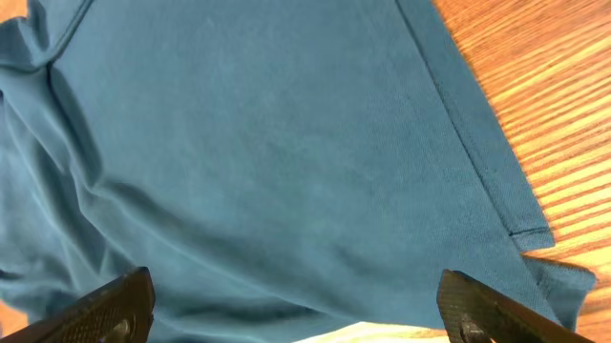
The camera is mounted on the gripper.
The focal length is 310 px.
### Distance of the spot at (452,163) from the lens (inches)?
8 inches

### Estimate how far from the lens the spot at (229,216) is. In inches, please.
11 inches

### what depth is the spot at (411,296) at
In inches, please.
9 inches

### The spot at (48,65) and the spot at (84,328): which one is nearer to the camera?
the spot at (84,328)

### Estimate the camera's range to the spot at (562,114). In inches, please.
7 inches

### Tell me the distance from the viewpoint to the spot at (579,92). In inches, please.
7 inches

